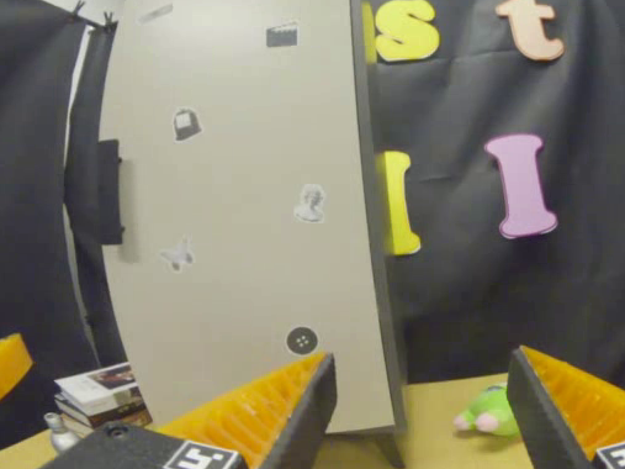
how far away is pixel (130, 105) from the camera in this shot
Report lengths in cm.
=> Roughly 47.3 cm from the viewpoint.
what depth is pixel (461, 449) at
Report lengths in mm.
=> 560 mm, roughly.
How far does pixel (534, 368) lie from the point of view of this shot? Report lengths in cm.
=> 11.1 cm from the camera.
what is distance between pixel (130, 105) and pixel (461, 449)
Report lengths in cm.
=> It's about 79.1 cm.
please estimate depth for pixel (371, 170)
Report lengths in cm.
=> 47.3 cm.
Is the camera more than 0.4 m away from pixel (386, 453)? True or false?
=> true
